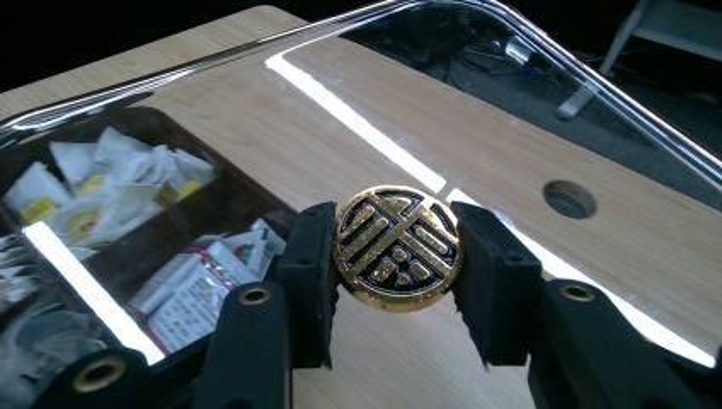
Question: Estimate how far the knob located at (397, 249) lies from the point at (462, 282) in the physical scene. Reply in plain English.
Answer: Around 1.8 centimetres, point to point.

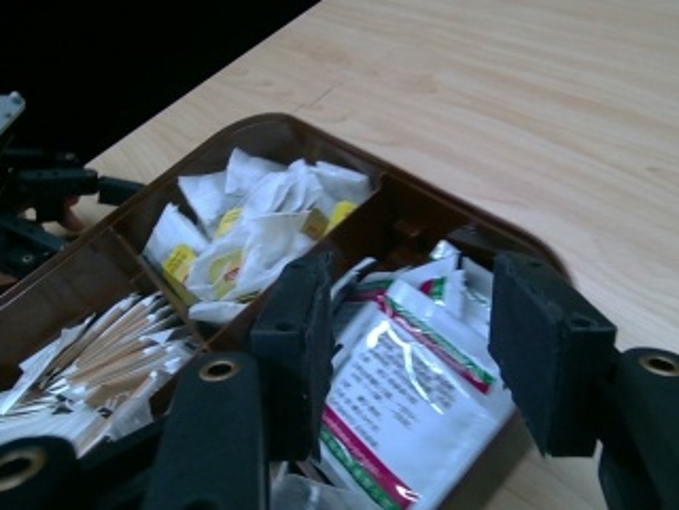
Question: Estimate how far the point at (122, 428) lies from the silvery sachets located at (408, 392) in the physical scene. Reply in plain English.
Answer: Around 12.6 centimetres, point to point.

